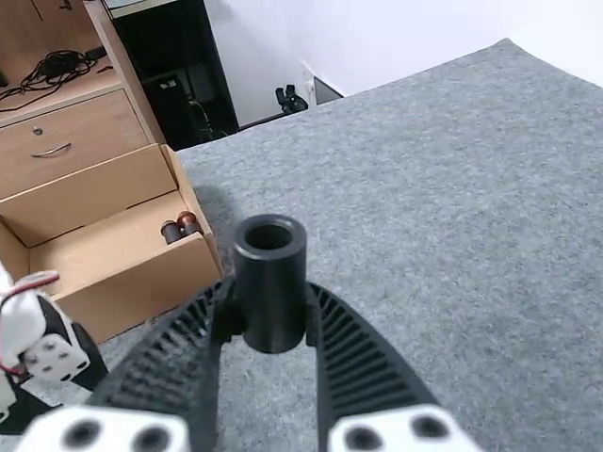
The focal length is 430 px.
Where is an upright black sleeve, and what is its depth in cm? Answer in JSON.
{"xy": [269, 279], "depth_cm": 11.4}
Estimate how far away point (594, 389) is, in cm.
27.7
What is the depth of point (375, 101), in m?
0.594
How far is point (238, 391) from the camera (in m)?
0.318
